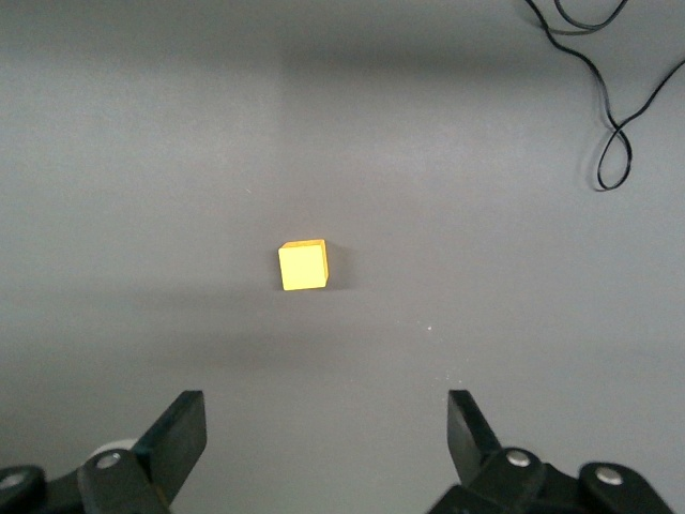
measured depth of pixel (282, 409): 0.570 m
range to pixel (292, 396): 0.566 m
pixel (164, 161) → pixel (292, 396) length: 0.350 m
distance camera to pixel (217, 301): 0.543 m
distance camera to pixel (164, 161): 0.512 m
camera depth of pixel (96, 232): 0.530 m
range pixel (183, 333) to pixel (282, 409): 0.169 m
